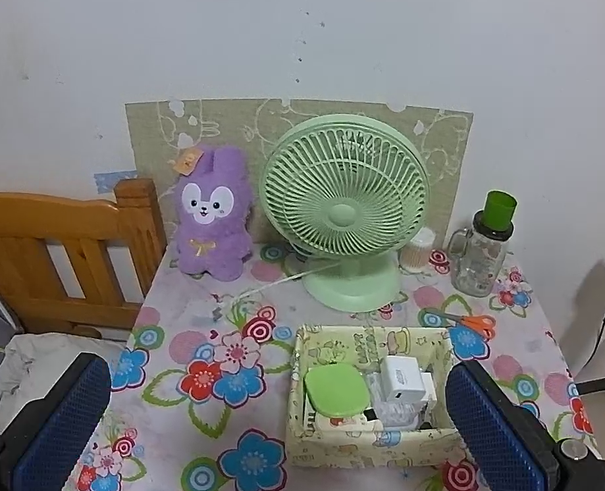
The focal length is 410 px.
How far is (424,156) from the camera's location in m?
0.685

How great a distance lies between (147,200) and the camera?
2.255ft

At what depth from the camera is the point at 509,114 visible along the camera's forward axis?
63.0 centimetres

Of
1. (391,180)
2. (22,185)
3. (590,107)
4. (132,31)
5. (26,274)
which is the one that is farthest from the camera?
(26,274)

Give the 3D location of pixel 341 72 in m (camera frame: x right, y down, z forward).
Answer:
(0.065, -0.273, 0.597)

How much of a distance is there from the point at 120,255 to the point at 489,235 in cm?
72.0

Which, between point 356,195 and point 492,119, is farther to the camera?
point 492,119

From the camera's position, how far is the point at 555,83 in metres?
0.587

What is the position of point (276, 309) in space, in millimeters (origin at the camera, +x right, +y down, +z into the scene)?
(-41, 104, 655)

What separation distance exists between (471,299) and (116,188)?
67.0 cm

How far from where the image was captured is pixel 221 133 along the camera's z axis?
658 millimetres

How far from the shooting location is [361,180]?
1.500ft

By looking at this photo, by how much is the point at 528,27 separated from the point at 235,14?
485 mm

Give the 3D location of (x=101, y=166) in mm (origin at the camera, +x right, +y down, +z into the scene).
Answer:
(-377, -150, 687)

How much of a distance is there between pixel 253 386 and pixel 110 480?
0.235m

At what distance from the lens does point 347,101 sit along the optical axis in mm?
627

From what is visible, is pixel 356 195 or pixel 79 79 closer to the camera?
pixel 356 195

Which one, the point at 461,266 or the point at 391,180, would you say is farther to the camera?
the point at 461,266

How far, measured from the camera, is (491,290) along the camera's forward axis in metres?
0.676

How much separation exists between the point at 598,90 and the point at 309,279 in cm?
67.4

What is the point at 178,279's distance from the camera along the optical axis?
70.1cm

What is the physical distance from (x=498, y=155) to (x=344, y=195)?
1.283ft

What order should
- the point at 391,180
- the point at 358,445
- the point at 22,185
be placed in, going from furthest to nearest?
1. the point at 22,185
2. the point at 391,180
3. the point at 358,445
